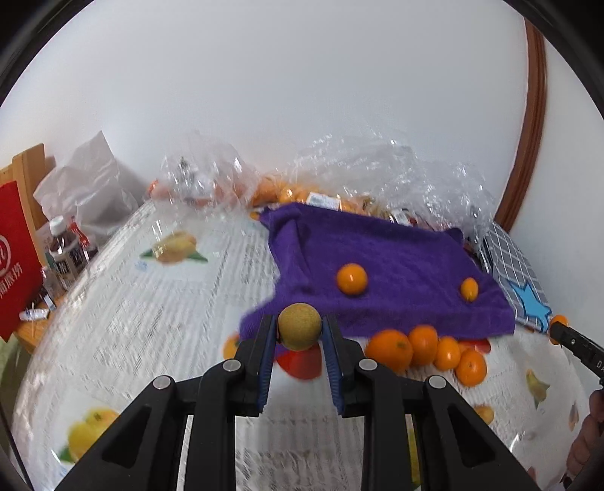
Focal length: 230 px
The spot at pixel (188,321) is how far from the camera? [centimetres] 18.6 centimetres
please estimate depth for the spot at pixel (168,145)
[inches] 16.2 inches
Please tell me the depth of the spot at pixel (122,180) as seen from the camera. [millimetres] 435 millimetres
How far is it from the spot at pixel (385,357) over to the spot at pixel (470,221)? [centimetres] 40.5 centimetres
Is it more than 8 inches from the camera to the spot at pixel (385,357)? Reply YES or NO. NO
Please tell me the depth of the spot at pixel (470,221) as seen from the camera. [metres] 0.388 metres
